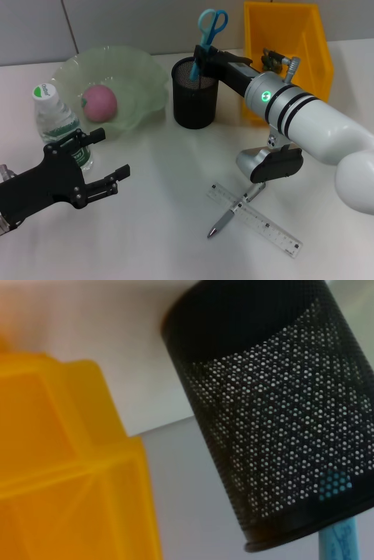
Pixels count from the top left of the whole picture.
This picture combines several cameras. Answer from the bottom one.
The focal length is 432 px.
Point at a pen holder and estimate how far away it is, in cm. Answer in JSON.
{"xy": [293, 399], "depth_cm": 15.9}
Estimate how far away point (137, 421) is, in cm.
32.3
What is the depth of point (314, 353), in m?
0.16
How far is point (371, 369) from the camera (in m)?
0.18
